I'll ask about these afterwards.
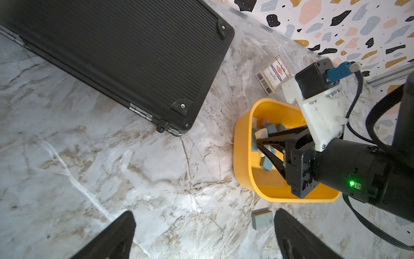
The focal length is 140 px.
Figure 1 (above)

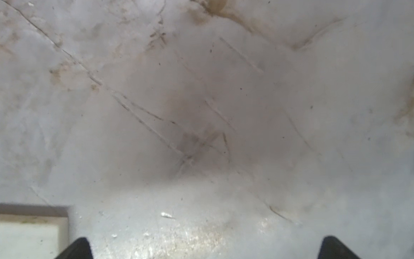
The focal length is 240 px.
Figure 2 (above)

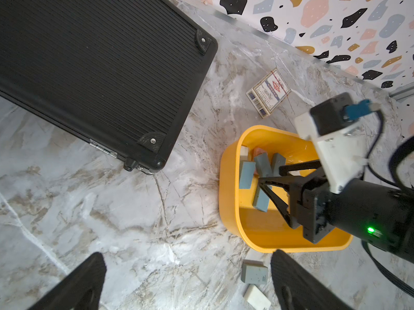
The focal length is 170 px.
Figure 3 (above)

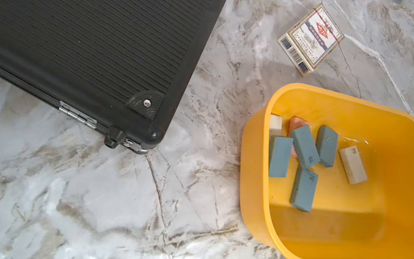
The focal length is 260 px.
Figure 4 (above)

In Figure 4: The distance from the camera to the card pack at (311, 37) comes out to 0.369 m.
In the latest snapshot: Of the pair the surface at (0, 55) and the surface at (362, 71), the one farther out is the surface at (362, 71).
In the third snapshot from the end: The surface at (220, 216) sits 0.143 m from the camera.
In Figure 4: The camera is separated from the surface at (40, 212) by 0.217 m.
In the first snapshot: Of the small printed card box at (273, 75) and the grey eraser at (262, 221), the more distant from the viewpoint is the small printed card box.
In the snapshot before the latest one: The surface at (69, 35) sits 0.174 m from the camera.
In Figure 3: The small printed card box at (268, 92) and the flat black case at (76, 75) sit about 0.314 m from each other.
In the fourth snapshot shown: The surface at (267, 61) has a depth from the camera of 0.356 m.
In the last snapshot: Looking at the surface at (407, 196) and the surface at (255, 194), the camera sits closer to the surface at (255, 194).
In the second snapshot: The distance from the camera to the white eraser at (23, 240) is 0.134 m.
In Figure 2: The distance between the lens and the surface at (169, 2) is 0.130 m.
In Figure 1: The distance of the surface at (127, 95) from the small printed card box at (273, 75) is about 0.316 m.
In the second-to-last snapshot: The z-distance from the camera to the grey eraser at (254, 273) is 0.280 m.
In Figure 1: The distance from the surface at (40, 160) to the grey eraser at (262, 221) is 0.357 m.
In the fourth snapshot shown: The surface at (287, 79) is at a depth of 0.363 m.
